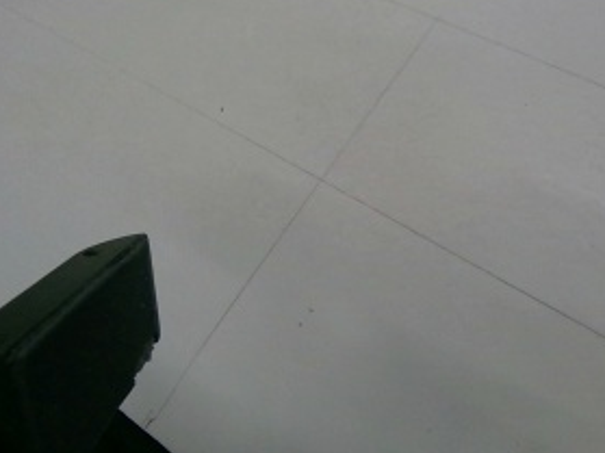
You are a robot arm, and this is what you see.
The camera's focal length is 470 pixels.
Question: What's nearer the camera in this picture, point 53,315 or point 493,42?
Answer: Point 53,315

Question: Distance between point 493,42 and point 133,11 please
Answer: 17.1 cm

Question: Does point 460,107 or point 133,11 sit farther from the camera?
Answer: Point 133,11

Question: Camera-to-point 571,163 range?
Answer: 17.1 cm

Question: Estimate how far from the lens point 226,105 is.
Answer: 20.7 cm

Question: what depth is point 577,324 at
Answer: 15.1 cm

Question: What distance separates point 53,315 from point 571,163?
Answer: 17.5 cm

